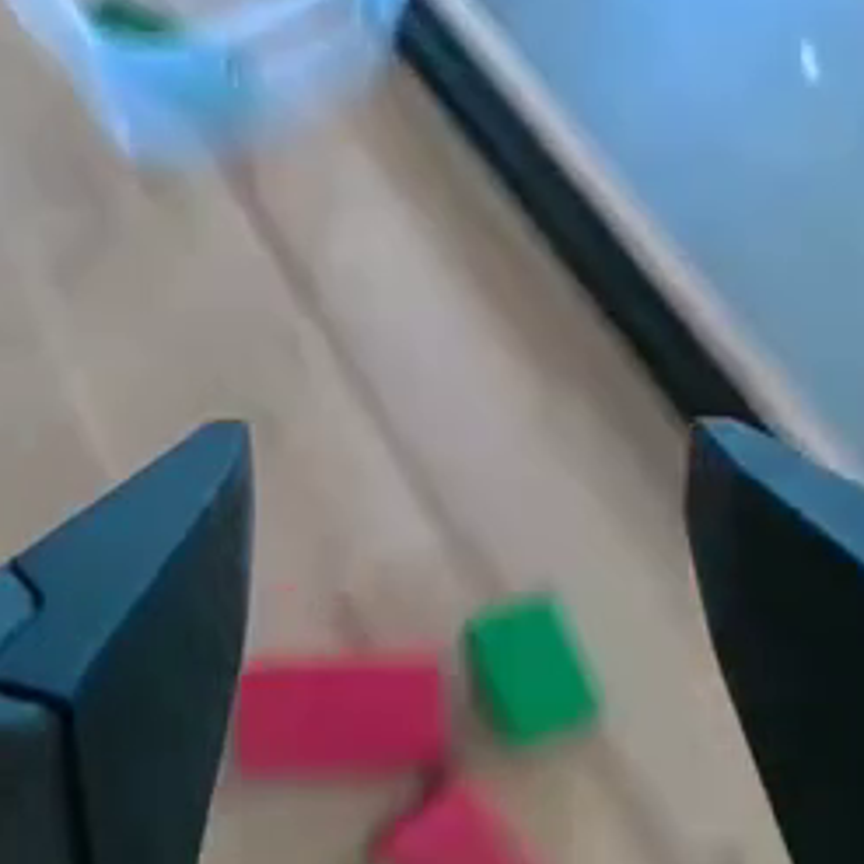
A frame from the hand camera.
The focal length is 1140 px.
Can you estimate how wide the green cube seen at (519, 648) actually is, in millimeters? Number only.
31
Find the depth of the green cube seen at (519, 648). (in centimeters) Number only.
33.6
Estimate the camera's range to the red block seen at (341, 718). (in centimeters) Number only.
33.1
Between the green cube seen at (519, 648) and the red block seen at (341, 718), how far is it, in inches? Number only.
2.2
